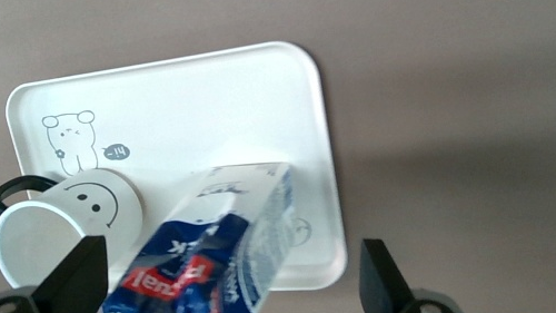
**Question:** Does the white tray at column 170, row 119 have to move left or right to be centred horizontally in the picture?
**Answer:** right

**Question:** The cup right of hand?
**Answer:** no

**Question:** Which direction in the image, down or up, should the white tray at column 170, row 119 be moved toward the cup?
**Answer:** down

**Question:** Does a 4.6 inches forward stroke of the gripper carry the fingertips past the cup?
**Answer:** no

